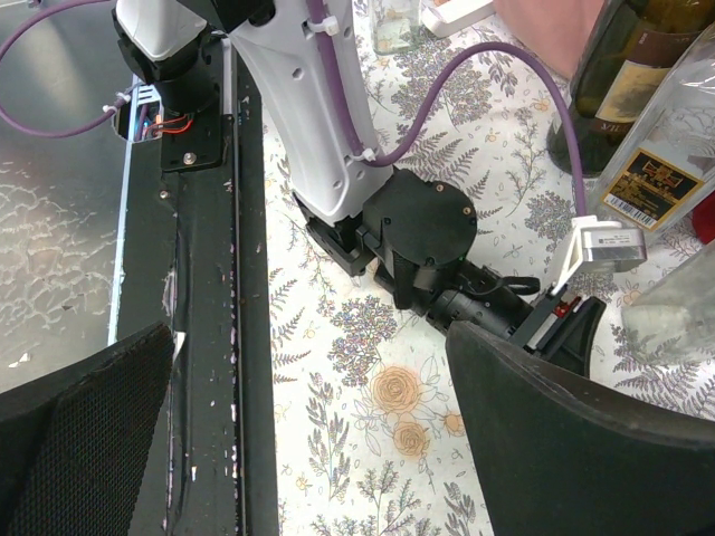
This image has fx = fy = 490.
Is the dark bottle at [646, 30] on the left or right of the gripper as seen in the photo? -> right
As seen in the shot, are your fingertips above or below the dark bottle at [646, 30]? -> below
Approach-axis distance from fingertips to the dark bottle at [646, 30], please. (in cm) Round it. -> approx. 24 centimeters
